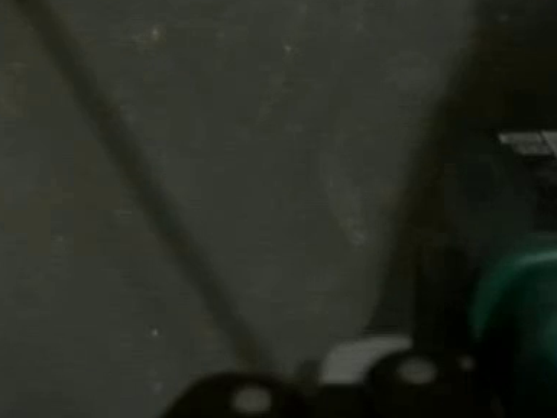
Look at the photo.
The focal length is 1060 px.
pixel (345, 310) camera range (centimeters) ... 29.8
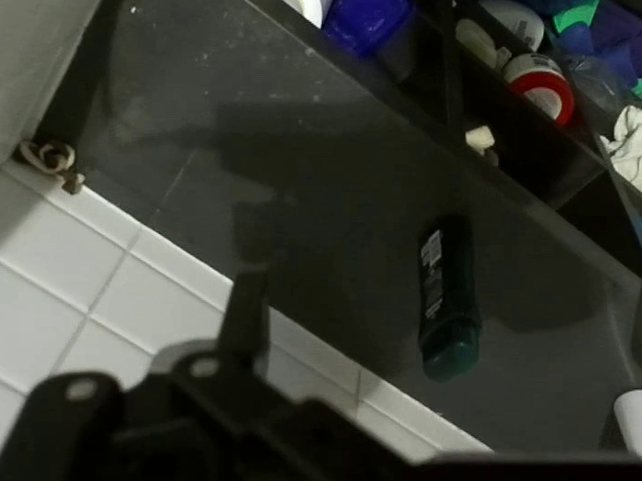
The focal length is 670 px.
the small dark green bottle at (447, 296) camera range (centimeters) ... 43.4
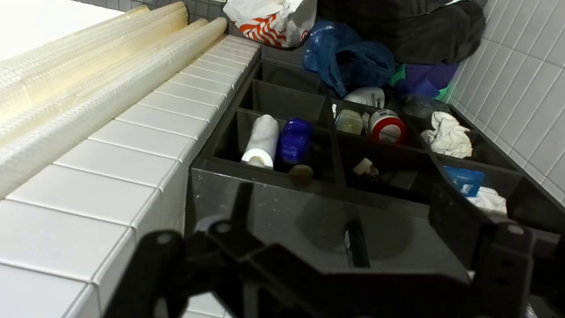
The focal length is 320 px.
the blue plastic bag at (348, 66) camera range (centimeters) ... 113.3
